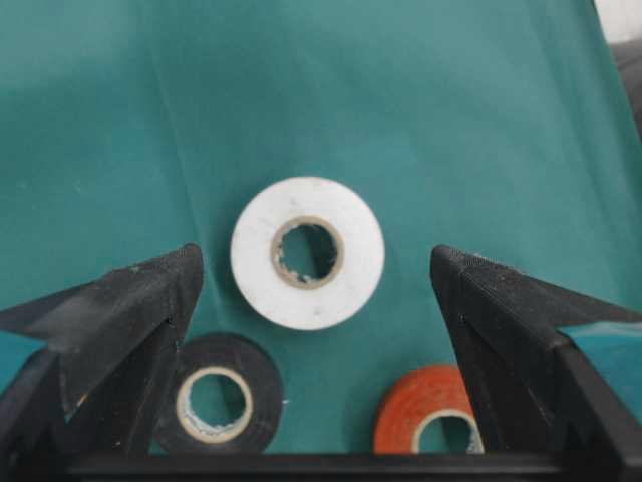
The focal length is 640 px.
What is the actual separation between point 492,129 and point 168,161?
174mm

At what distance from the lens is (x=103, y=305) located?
11.3 centimetres

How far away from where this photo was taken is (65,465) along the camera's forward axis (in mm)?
92

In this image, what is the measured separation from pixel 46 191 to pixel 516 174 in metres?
0.25

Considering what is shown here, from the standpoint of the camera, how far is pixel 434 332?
33.9 centimetres

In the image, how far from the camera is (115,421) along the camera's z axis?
0.415 ft

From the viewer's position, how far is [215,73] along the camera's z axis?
0.34 meters

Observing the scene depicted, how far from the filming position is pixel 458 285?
0.14m

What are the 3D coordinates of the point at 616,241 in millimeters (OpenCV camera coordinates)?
(163, 3, 341)

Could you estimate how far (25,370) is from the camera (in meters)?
0.09

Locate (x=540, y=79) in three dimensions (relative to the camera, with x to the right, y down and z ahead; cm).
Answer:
(12.3, -8.4, 34.4)

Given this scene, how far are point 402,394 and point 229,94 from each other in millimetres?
180

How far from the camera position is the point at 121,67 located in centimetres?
34.2

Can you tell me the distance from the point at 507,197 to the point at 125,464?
292mm

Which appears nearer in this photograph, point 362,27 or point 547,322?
point 547,322

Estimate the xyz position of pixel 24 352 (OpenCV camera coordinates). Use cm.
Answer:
(-4.2, 1.7, 9.2)

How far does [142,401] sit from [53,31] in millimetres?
277

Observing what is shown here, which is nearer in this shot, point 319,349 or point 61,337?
point 61,337

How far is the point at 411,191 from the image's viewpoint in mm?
341

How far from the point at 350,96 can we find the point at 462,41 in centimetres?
6.8

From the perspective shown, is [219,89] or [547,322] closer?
[547,322]
